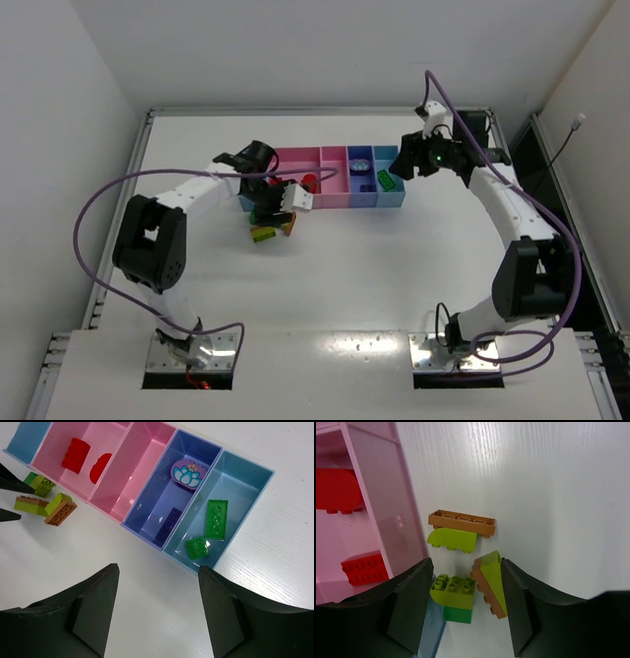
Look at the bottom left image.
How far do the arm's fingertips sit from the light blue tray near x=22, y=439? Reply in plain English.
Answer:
From the fingertips, the distance to the light blue tray near x=22, y=439 comes to 428 millimetres.
